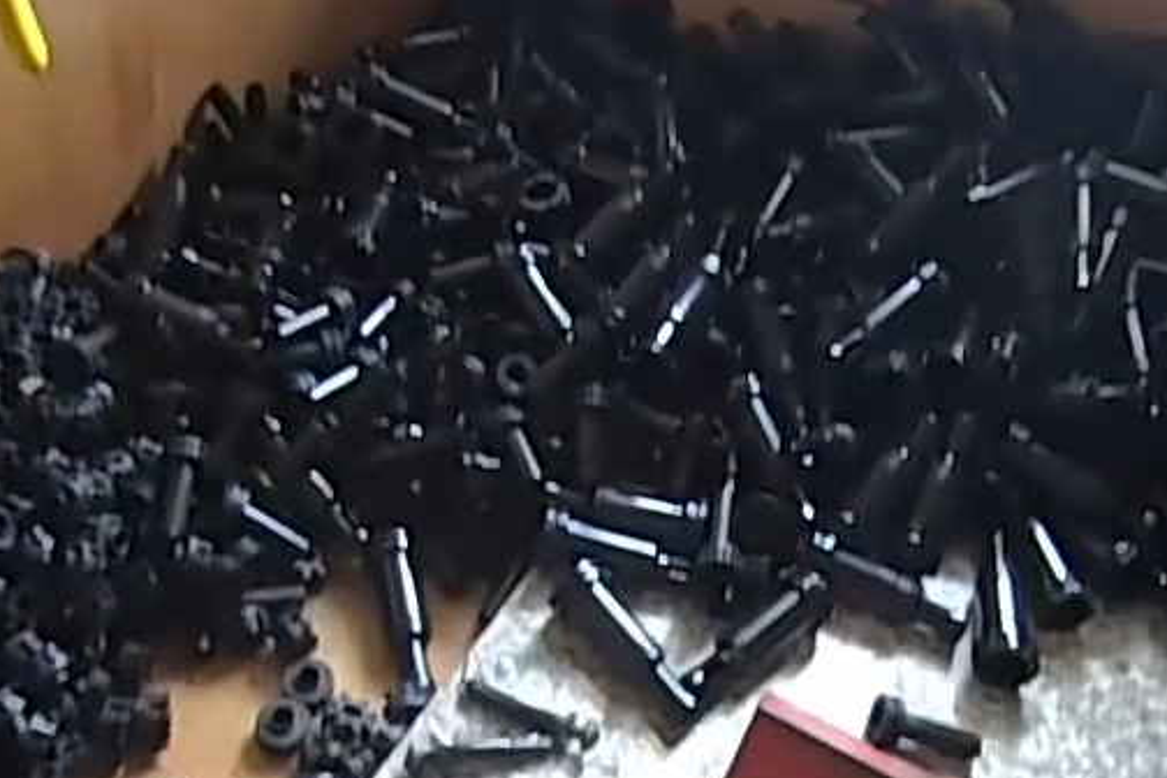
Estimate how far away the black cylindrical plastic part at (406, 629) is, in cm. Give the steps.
Edges: (394, 526), (422, 707)
Actual size ≈ 6.9 cm
Apparent size = √((422 - 394)² + (707 - 526)²) = 183 px
Focal length ≈ 1300 px
Depth = focal length × actual size / apparent size = 1300 × 6.9 / 183 = 49.0 cm
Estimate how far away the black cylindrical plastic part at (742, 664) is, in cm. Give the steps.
Edges: (681, 701), (826, 587)
Actual size ≈ 6.8 cm
Apparent size = √((826 - 681)² + (701 - 587)²) = 184 px
Depth = focal length × actual size / apparent size = 1300 × 6.8 / 184 = 48.0 cm
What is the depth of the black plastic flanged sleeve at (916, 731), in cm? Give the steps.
Edges: (867, 718), (981, 747)
Actual size ≈ 4.2 cm
Apparent size = √((981 - 867)² + (747 - 718)²) = 118 px
Depth = focal length × actual size / apparent size = 1300 × 4.2 / 118 = 46.3 cm
